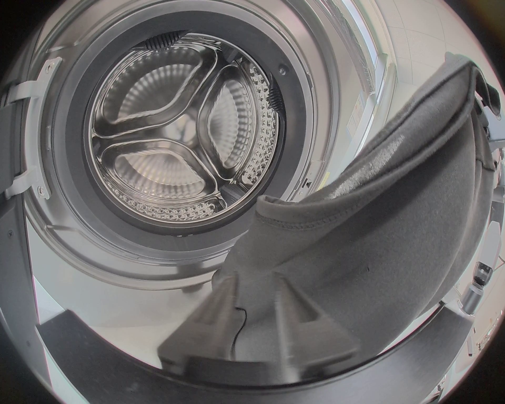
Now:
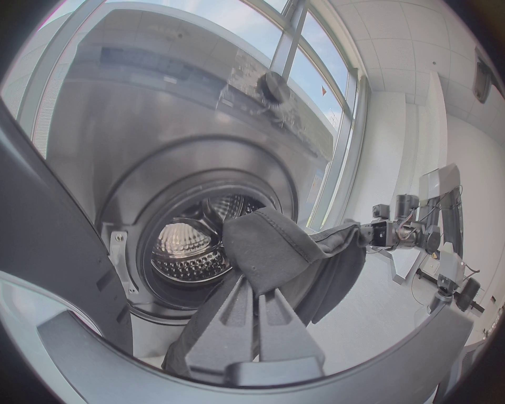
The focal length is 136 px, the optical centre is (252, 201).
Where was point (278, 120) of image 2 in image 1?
out of view
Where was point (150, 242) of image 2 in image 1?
moved
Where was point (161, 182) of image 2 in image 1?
out of view
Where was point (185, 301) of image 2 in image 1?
[131, 242]
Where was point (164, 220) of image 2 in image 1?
moved
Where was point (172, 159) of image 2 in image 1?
out of view
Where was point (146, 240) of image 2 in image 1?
moved
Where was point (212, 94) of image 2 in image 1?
out of view
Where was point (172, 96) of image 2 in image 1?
out of view
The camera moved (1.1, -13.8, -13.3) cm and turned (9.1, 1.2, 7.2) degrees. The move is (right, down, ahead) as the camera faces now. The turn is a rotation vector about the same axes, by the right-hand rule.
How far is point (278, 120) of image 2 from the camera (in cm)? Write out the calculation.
Match in image 1: out of view, so can't triangulate
Depth ≈ 21.6 cm
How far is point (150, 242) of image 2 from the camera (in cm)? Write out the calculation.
Match in image 1: it moved, so can't triangulate
Depth ≈ 16.7 cm
